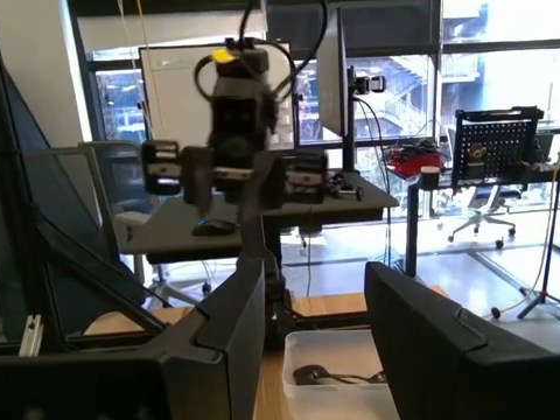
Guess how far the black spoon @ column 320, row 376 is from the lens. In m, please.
0.59

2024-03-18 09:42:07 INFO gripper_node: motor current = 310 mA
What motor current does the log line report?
310 mA

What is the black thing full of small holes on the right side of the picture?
It looks like a black pegboard-style panel.

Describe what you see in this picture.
A black gripper points toward a pale bin holding a dark item, with a blurry robot arm, desks and office chairs behind it in a room with large windows.

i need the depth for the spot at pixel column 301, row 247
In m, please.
3.37

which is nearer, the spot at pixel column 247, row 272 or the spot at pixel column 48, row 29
spot at pixel column 247, row 272

